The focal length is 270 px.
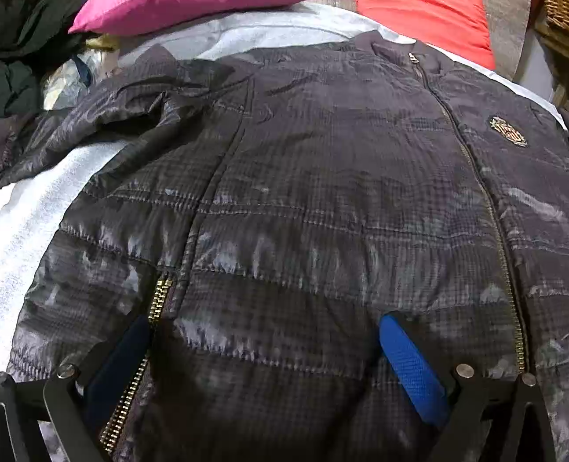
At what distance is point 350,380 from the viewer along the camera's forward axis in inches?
3.33

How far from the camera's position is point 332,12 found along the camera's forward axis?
374 millimetres

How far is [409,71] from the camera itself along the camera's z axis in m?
0.26

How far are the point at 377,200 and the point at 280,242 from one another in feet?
0.18

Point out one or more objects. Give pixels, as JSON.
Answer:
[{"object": "red pillow", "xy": [423, 5]}, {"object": "white sheet", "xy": [1, 251]}]

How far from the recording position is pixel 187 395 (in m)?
0.08

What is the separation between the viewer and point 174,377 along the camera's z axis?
0.08 meters

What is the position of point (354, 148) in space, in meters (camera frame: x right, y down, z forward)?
(0.043, -0.051, 0.157)

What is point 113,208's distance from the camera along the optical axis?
12.8cm

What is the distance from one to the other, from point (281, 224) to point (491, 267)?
105 millimetres

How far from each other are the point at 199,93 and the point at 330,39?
291 mm

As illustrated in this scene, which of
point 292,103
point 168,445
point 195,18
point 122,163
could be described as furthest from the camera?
point 195,18

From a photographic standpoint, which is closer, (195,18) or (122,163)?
(122,163)

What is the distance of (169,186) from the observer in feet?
0.46

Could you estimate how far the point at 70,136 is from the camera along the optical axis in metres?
0.18

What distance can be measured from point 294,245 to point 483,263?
9.2cm

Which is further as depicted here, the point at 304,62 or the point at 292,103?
the point at 304,62

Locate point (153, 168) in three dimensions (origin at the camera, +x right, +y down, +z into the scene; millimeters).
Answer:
(-79, -39, 148)
